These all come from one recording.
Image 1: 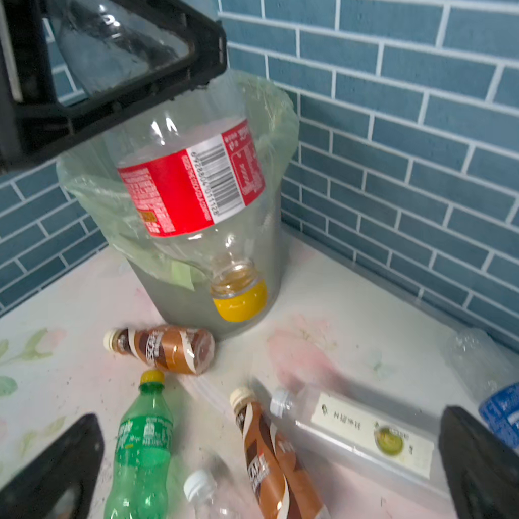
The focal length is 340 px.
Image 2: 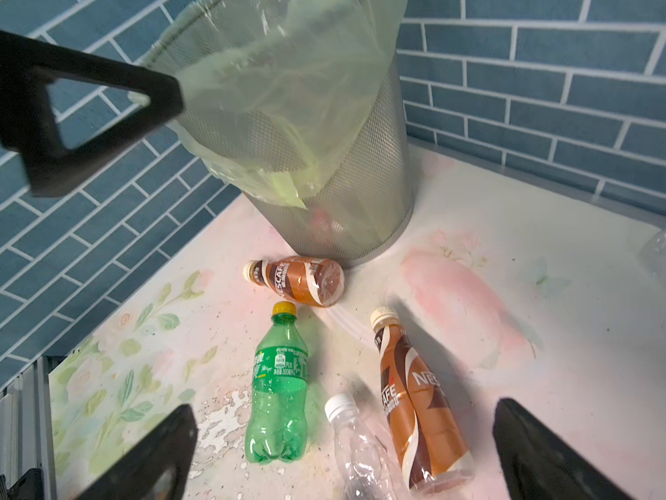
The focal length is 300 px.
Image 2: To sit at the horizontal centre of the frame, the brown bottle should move left.
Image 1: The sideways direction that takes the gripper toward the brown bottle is left.
